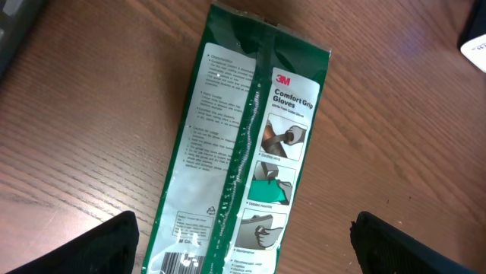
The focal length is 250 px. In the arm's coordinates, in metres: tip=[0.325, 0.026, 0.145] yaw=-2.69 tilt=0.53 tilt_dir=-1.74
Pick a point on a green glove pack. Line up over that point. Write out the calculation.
Green glove pack: at (260, 71)
Where the gripper would land: (194, 168)
Gap right in the image ≈ 0.063 m
Gap up in the image ≈ 0.094 m
Image right, in the arm's axes = (cos(yaw), sin(yaw)) = (cos(-2.69), sin(-2.69)) = (-0.900, -0.436)
Image up, in the arm's axes = (-sin(yaw), cos(yaw)) = (0.436, -0.900)
Move = gap right · image right + gap up · image up = 0.063 · (-0.900, -0.436) + 0.094 · (0.436, -0.900) = (-0.016, -0.112) m
New position = tip + move = (0.325, 0.026) + (-0.016, -0.112) = (0.309, -0.086) m
Length of the move = √((-0.016)² + (-0.112)²) = 0.113 m
Lined up before moving (within 0.02 m)? 0.113 ≥ 0.02, so no
